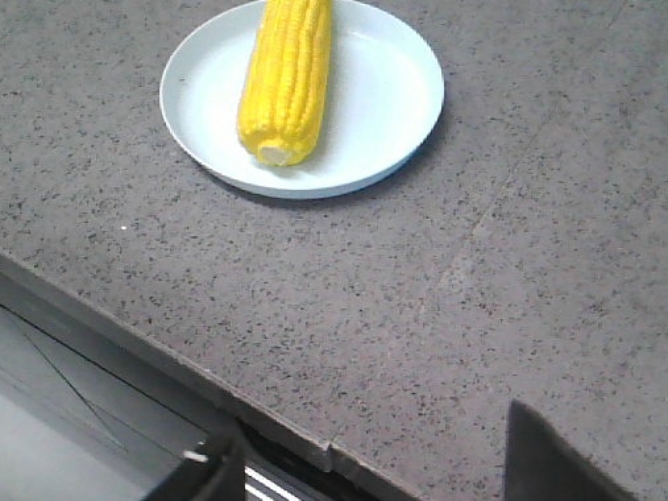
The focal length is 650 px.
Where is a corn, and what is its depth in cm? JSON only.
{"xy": [283, 96], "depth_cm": 38.2}
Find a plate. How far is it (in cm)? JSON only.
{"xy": [386, 79], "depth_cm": 45.4}
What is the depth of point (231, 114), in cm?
43.3
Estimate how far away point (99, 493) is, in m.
1.14
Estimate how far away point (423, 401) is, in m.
0.33
